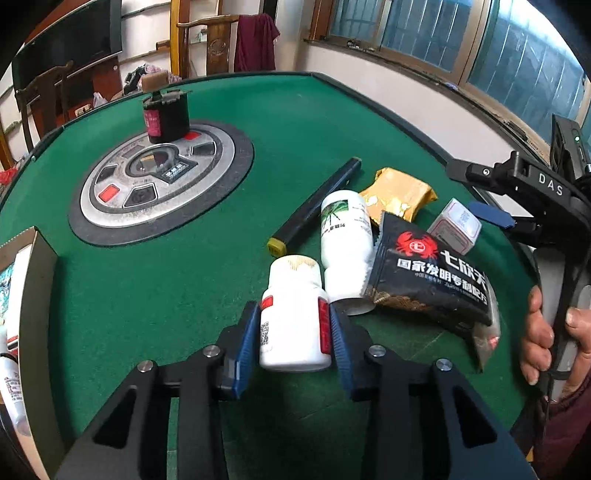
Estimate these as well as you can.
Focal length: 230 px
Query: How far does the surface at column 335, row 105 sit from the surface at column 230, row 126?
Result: About 22.4 centimeters
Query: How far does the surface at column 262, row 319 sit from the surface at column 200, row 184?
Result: About 14.3 centimeters
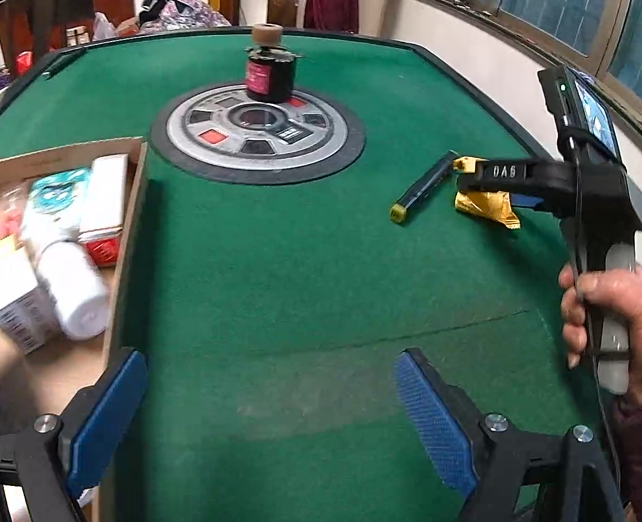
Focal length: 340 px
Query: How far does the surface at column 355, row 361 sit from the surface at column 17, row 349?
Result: About 20.7 centimeters
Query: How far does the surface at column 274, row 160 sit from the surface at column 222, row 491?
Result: About 26.1 centimeters
